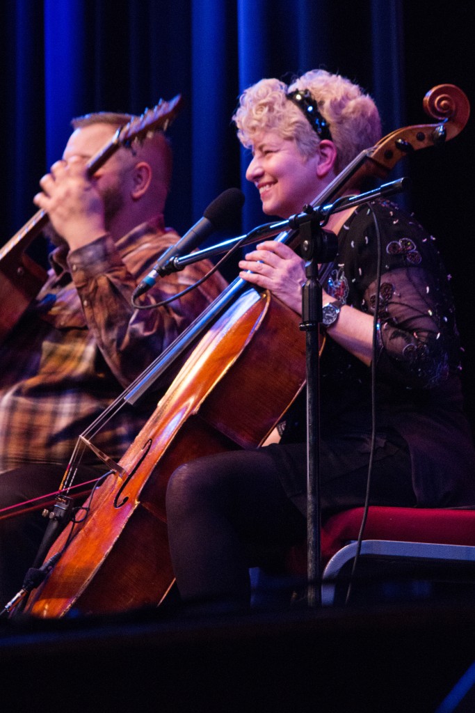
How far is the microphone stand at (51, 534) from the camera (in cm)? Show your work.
Opposite edges: (73, 498), (17, 612)
Real size parallel to the image plane ~ 20.3 cm
Size in the image = sqrt((73 - 17)**2 + (612 - 498)**2) = 127 px
Focal length ~ 3890 px
Distance = focal length * real size / size in the image = 3890 * 20.3 / 127 = 621.8 cm
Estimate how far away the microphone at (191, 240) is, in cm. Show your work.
Opposite edges: (134, 290), (243, 197)
Real size parallel to the image plane ~ 23.1 cm
Size in the image = sqrt((243 - 134)**2 + (290 - 197)**2) = 143 px
Distance = focal length * real size / size in the image = 3890 * 23.1 / 143 = 628.4 cm
